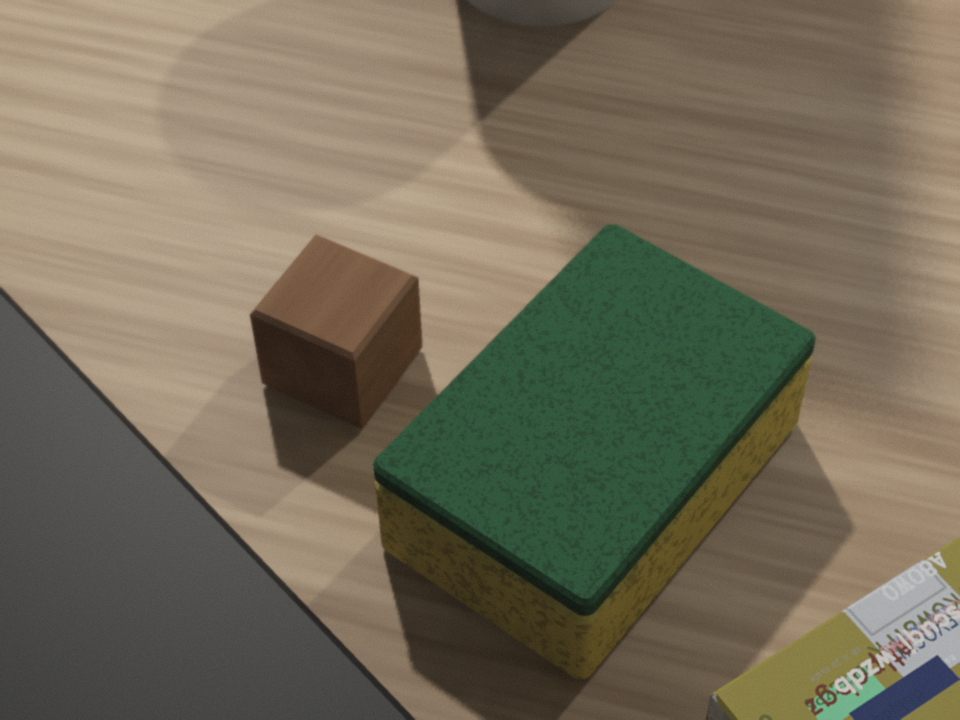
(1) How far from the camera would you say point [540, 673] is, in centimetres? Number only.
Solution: 37
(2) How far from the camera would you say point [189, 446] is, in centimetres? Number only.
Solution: 41
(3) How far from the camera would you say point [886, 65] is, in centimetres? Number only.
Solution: 49
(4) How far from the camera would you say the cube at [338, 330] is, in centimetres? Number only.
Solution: 40
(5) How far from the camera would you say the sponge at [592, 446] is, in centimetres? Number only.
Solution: 37
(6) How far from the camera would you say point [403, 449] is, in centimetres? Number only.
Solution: 37
